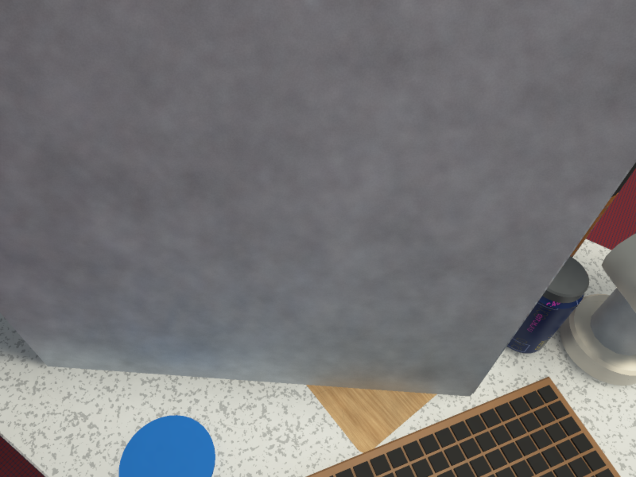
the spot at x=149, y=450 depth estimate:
0.517 m
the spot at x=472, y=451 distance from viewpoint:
0.515 m
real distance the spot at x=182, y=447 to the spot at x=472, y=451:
0.302 m
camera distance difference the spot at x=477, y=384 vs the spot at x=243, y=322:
0.075 m
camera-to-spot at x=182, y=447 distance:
0.520 m
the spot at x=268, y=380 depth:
0.569 m
